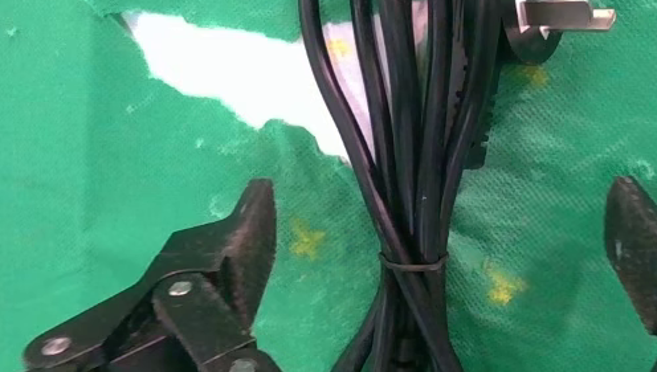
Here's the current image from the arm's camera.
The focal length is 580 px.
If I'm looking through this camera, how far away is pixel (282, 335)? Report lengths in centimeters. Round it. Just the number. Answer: 21
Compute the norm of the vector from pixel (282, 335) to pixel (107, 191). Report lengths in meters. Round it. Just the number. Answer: 0.08
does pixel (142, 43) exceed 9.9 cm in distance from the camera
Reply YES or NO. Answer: YES
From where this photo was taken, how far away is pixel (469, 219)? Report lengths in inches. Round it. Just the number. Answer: 7
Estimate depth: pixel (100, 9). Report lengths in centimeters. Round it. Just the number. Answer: 22
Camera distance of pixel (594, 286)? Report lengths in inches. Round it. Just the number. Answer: 7
